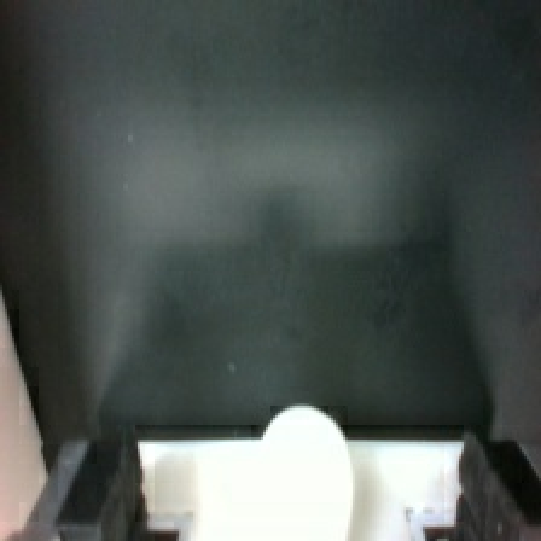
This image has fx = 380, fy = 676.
distance camera the spot at column 102, row 235
Report lengths in centimetres. Round it. Answer in a sentence. It's about 9 cm away.
Estimate the real-world distance between the spot at column 365, row 189 and the spot at column 286, row 211. Report lengths in centimetres. Round it. Tell me briefly. Around 2 cm.
Where along the depth axis is the spot at column 399, row 138, counting from the camera? Report lengths in centimetres. Round it. Tell me briefly. About 9 cm from the camera.
What is the depth value of the spot at column 365, row 189? Report lengths in centimetres. Round it. Tell me briefly. Somewhere near 9 cm.
Q: distance between the spot at column 187, row 213 and the spot at column 22, row 184? Report lengths in centimetres. Round it. Tell me briefly. ~4 cm
Report the depth value at the spot at column 187, row 213. Report lengths in centimetres. Round it. Answer in a sentence. The camera is 9 cm from the spot at column 187, row 213.
